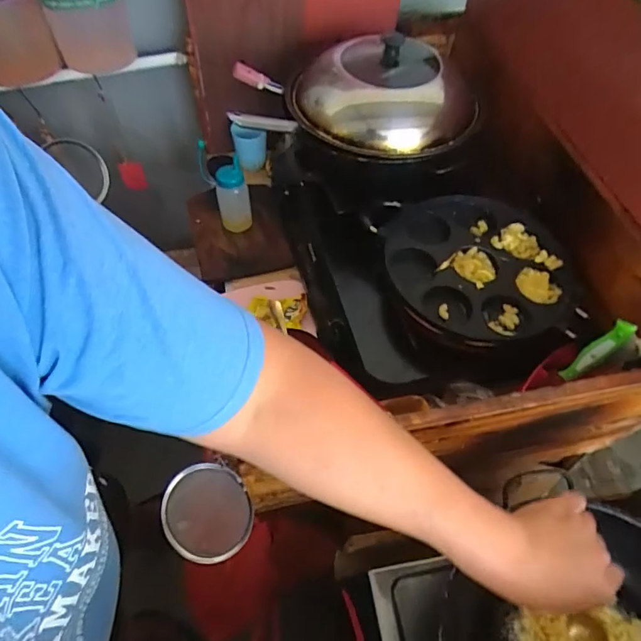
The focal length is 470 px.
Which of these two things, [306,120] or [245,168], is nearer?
[306,120]

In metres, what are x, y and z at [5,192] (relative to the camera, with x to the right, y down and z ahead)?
(-0.128, -0.052, 0.191)

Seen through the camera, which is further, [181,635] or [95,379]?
[181,635]

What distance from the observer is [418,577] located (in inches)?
22.52

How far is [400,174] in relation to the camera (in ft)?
2.29

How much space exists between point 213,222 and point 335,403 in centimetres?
69.0

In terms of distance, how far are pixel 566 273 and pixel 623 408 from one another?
0.21m

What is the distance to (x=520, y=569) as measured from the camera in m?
0.37

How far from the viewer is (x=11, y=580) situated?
267mm

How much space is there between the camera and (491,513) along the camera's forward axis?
368 mm

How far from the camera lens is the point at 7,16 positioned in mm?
857

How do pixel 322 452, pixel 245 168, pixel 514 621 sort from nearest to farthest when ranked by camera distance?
pixel 322 452
pixel 514 621
pixel 245 168

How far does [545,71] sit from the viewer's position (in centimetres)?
105.0

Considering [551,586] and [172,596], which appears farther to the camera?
[172,596]

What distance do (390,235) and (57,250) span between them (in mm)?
574

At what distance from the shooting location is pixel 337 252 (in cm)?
80.1

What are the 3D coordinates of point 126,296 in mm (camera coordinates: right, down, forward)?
(-98, -12, 237)

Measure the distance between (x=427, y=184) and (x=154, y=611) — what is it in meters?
1.18

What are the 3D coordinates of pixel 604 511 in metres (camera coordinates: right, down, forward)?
(0.308, 0.208, 0.510)

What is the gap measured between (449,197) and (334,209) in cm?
18.8

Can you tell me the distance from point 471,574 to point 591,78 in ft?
3.91

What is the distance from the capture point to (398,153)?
2.283ft

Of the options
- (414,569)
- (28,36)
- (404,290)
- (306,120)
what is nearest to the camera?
(414,569)
